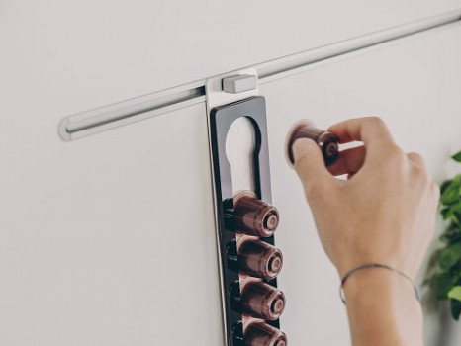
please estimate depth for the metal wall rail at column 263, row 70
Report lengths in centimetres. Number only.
84.3
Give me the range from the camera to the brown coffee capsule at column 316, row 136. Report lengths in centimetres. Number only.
80.5
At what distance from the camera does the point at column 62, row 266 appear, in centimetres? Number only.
74.2
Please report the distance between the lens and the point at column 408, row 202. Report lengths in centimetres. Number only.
71.2
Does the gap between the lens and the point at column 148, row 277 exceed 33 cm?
yes
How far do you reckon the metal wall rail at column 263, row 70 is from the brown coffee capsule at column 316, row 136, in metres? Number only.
0.072
